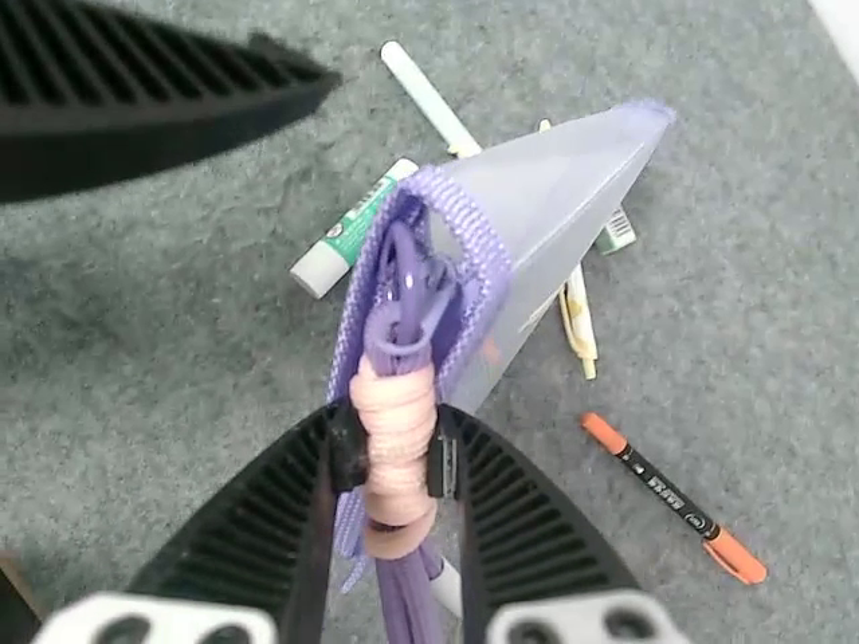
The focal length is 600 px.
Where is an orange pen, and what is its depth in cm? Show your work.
Position in the image: (671, 498)
Edge pixels: (589, 412), (760, 583)
Span in pixels = sqrt((760 - 589)**2 + (583 - 412)**2) = 242 px
True span ~ 14.0 cm
Distance from the camera = focal length * true span / span in pixels = 600 * 14.0 / 242 = 34.7 cm
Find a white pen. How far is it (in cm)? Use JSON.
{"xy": [423, 87], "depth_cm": 31.6}
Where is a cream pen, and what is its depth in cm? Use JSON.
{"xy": [577, 324], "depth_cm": 33.5}
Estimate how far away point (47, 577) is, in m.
0.260
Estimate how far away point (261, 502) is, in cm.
9.2
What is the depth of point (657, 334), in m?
0.349
